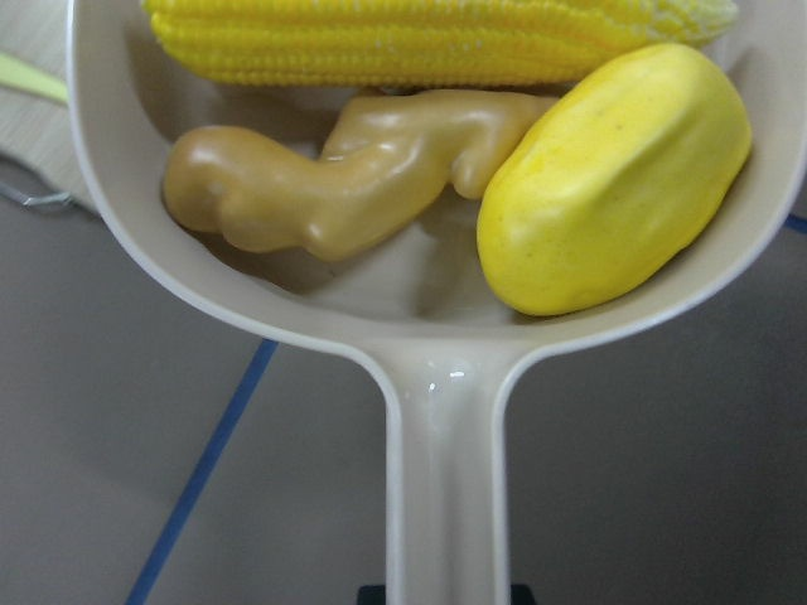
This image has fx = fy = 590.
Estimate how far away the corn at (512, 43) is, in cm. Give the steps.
Actual span ≈ 17.1 cm
Edge pixels: (162, 43), (705, 43)
Span in pixels = 705 − 162 = 543 px
Distance from the camera = focal length × actual span / span in pixels = 590 × 17.1 / 543 = 18.6 cm
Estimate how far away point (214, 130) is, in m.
0.18
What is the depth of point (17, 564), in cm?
32.6
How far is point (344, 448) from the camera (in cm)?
31.9
